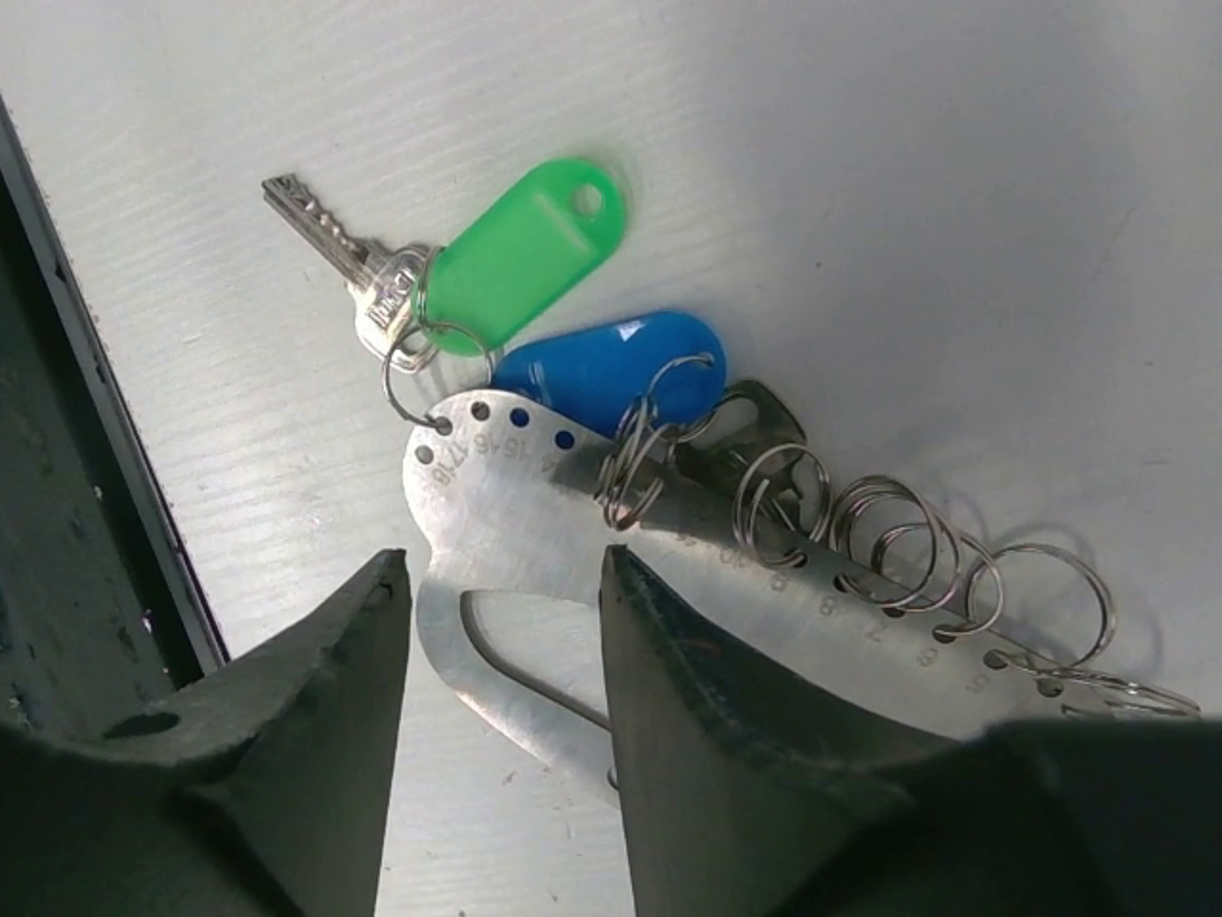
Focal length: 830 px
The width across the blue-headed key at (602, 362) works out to 0.019 m.
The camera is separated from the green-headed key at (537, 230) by 0.158 m.
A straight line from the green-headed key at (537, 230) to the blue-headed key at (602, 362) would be 0.028 m long.
